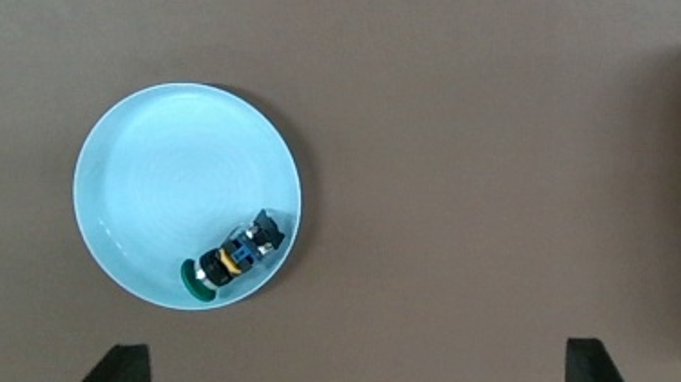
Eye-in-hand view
Width-wise, the pale blue dish comes in at 0.187 m.
The small black switch seen at x=236, y=252 and the pale blue dish seen at x=151, y=174 are 0.104 m apart.
In this image, the depth of the pale blue dish is roughly 0.576 m.
